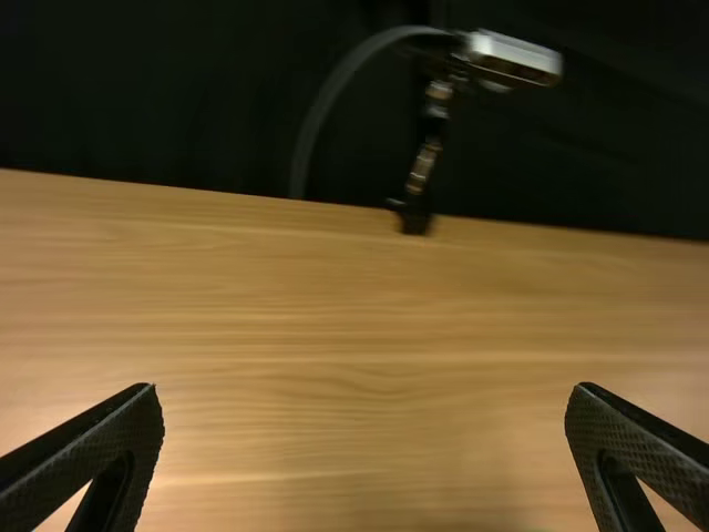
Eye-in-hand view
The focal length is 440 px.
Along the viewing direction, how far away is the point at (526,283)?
About 58.6 cm.
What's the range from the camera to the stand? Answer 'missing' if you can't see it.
About 58.1 cm.
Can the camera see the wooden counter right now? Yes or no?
Yes.
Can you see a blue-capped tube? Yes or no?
No.
